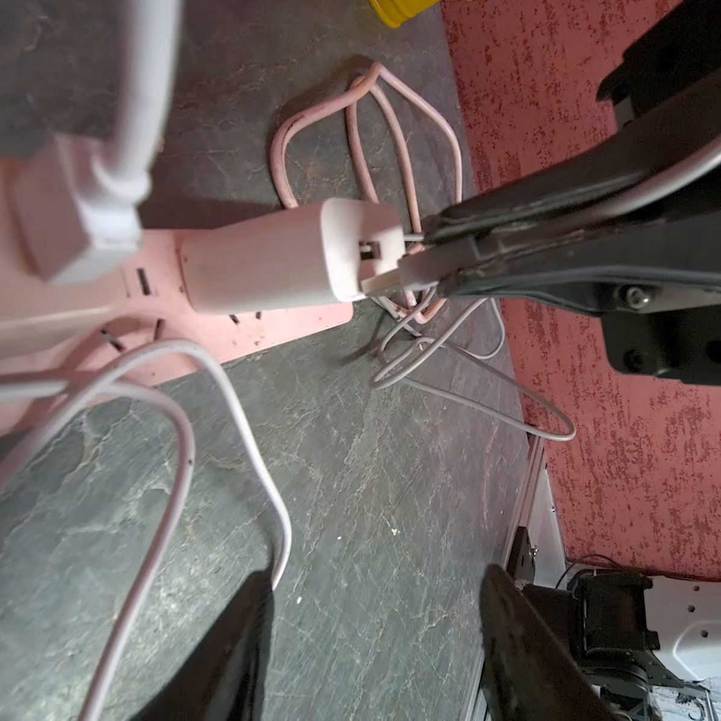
[request] I need the pink strip at the white plug. Do I move it left or right in the picture?
[reply] right
[request] Would the gripper fingertips be able to reach the charger by moving at most 20 cm in a straight line? True or false?
[reply] true
